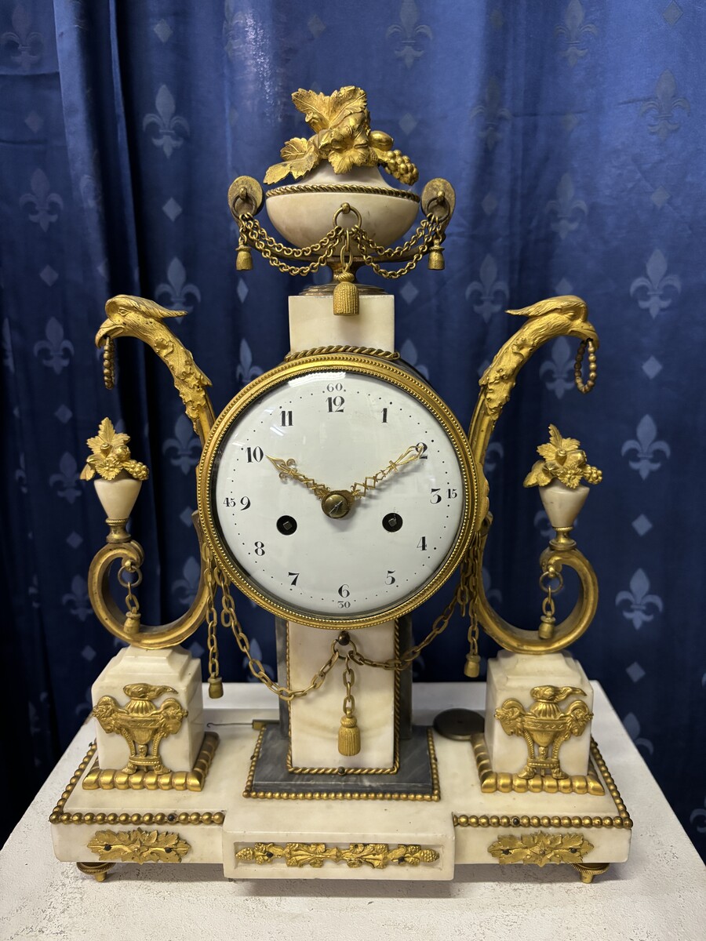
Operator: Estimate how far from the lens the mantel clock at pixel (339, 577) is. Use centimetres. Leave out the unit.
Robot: 62.2
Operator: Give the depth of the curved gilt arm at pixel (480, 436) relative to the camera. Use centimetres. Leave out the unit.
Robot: 64.8
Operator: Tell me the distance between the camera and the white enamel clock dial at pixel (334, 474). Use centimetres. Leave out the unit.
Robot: 61.0
